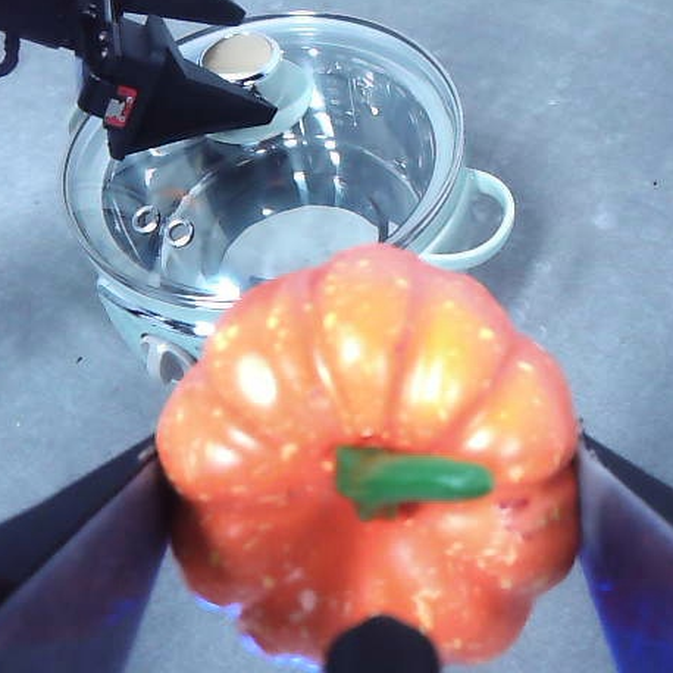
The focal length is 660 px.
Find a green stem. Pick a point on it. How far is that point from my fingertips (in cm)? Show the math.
Where the fingertips would meet: at (371, 445), depth: about 13.4 cm
Green stem: at (378, 478), depth: about 9.2 cm
Ahead = object depth - fingertip depth = 9.2 - 13.4 = -4.2 cm
Right of the fingertips: about 0.1 cm
Down from the fingertips: about -0.4 cm
Distance = sqrt(ahead^2 + right^2 + down^2) = sqrt((-4.2)^2 + 0.1^2 + (-0.4)^2) = 4.2 cm
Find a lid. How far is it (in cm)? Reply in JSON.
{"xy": [274, 225], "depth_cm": 52.9}
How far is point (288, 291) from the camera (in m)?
0.106
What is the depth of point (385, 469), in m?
0.092
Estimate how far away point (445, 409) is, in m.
0.095
